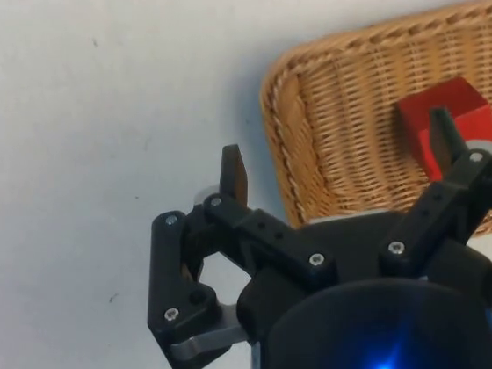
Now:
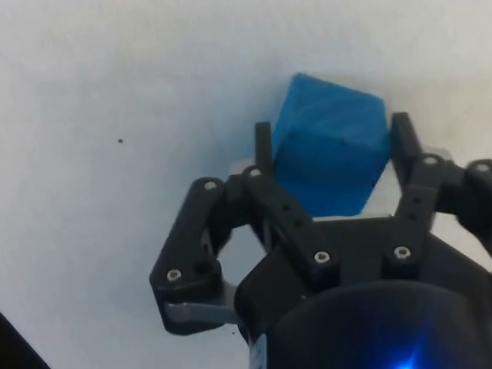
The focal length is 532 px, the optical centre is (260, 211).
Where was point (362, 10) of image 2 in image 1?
out of view
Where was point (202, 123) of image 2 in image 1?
out of view
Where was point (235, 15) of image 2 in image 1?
out of view
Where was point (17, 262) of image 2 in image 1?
out of view
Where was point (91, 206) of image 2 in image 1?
out of view
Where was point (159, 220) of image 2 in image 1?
out of view
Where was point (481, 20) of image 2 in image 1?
out of view
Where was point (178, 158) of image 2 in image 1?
out of view
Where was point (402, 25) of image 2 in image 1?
out of view
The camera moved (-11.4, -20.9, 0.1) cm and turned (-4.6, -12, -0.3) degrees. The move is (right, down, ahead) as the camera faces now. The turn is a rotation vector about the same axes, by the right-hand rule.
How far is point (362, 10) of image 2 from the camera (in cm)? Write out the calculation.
In image 1: out of view, so can't triangulate
Depth ≈ 25.0 cm
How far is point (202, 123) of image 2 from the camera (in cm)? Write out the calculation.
In image 1: out of view, so can't triangulate
Depth ≈ 29.6 cm
